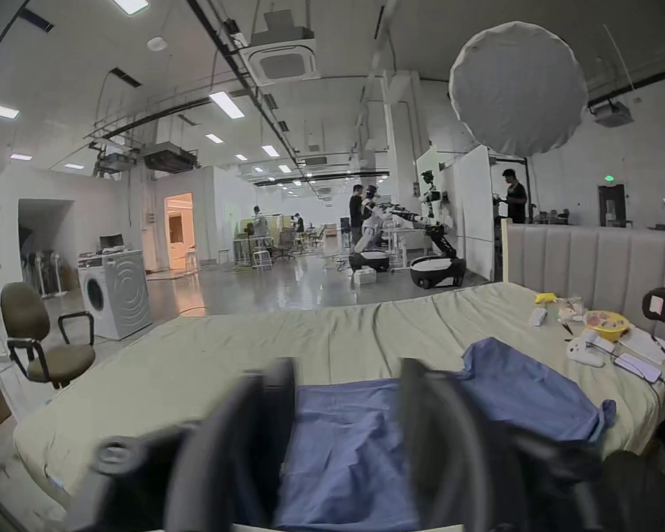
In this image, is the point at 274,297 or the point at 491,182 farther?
the point at 274,297

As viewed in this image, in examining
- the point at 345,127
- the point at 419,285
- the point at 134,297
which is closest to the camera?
the point at 134,297

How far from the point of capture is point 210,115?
5.958 meters

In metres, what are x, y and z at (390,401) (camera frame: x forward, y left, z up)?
(0.532, -0.132, -0.320)

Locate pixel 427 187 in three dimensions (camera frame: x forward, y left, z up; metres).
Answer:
(3.086, -1.264, 1.045)

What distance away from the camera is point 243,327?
1.098 meters

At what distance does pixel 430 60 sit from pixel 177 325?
724.6 cm

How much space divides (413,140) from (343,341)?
249.53 inches

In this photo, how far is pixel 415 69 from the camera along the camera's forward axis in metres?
5.136

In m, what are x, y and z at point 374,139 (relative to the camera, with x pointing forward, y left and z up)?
(7.047, -1.267, 3.901)

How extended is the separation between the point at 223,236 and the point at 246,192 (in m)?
1.726

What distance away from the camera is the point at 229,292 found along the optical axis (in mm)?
3996

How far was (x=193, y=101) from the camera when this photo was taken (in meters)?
3.980

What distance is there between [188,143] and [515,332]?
27.700 ft

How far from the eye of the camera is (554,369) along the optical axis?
47.2 cm

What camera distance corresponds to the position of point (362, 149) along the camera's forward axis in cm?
733.1

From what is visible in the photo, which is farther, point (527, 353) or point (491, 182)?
point (491, 182)

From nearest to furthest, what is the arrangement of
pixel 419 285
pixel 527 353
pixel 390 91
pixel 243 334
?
1. pixel 527 353
2. pixel 243 334
3. pixel 419 285
4. pixel 390 91

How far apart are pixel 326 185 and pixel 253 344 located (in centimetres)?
726.9

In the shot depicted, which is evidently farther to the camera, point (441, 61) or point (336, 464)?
point (441, 61)

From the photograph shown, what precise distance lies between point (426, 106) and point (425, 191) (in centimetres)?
471.5

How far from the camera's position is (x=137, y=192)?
5801 millimetres

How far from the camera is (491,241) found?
2.654 metres
